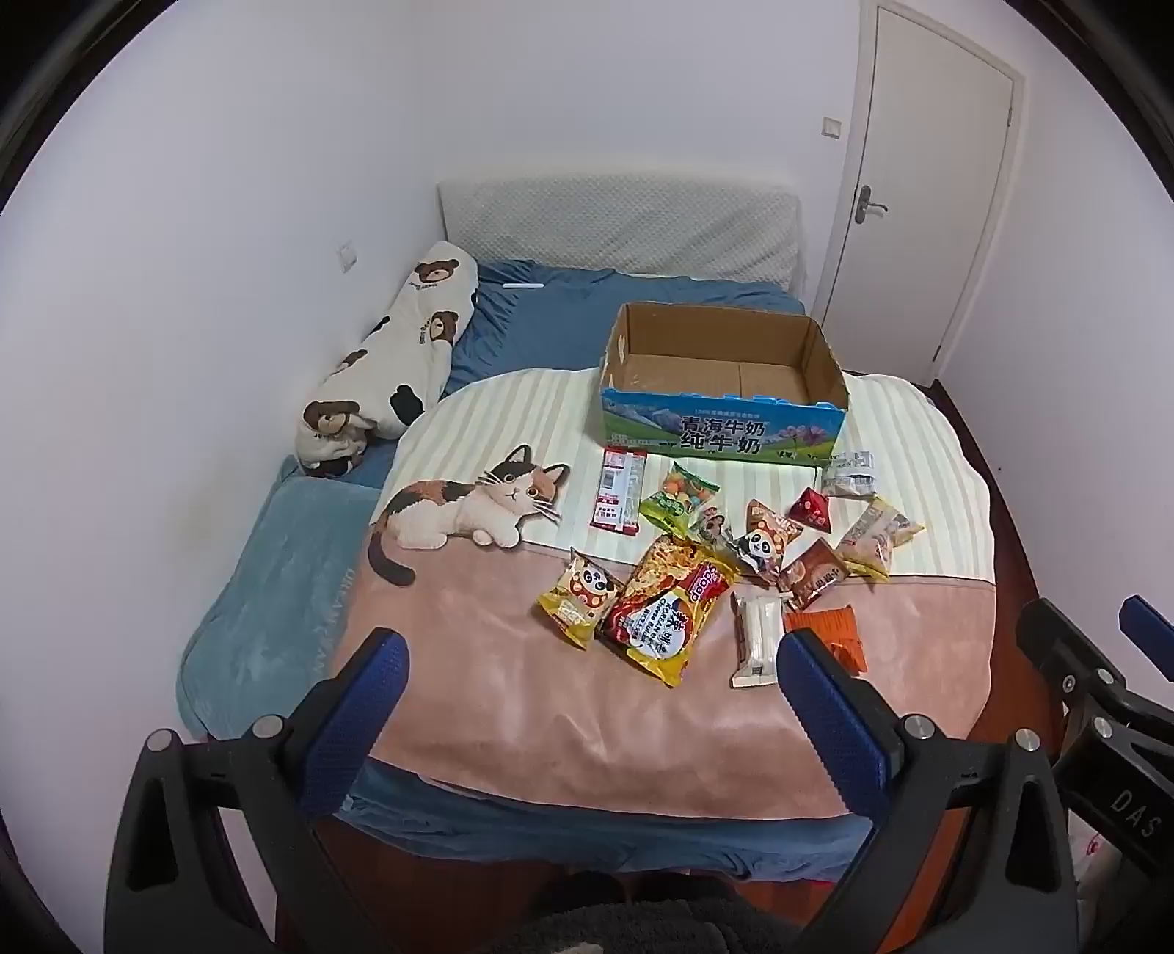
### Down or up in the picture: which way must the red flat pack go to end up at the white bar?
Down.

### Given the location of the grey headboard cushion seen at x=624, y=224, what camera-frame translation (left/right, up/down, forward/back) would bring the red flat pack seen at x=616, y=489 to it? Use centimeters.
Right by 10.5 centimeters, up by 109.2 centimeters, forward by 98.3 centimeters.

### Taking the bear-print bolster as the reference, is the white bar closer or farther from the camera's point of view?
Closer.

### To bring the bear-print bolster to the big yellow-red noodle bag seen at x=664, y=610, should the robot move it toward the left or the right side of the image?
Right.

